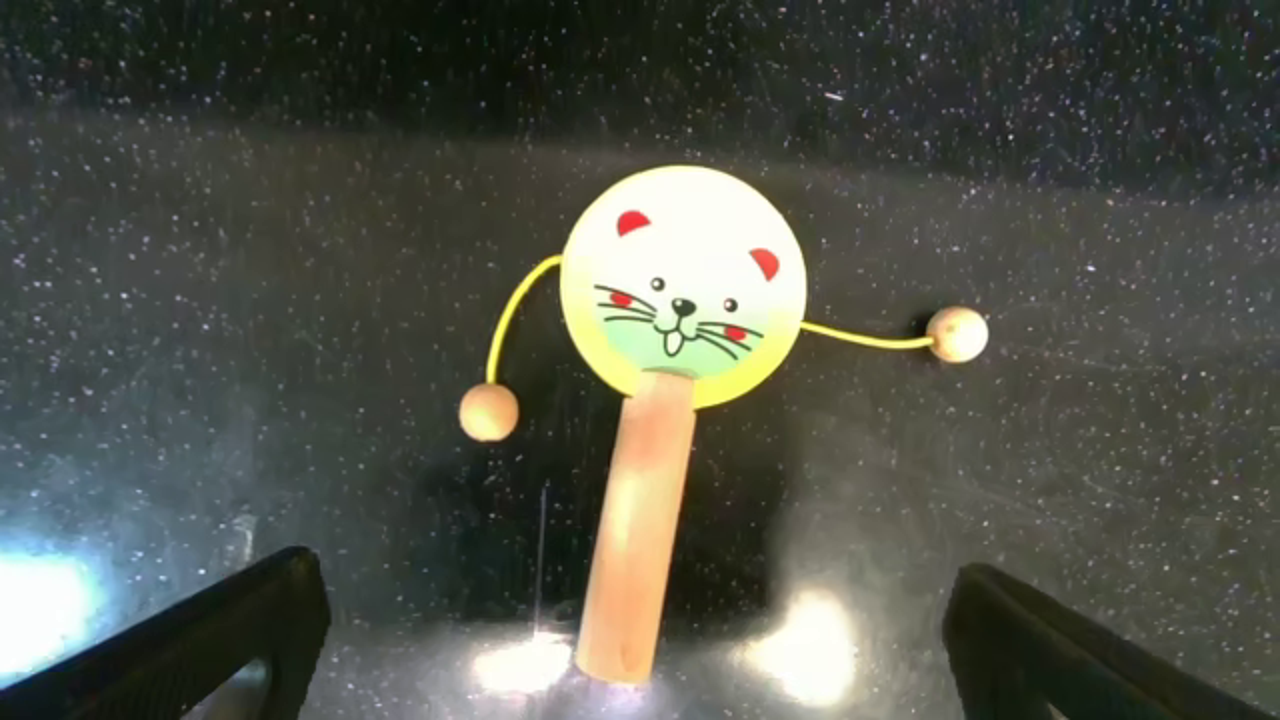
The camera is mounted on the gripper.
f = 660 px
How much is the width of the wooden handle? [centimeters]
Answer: around 1.4 cm
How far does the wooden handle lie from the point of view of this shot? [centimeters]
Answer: around 12.5 cm
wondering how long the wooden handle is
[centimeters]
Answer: around 5.8 cm
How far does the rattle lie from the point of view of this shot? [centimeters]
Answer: around 12.9 cm
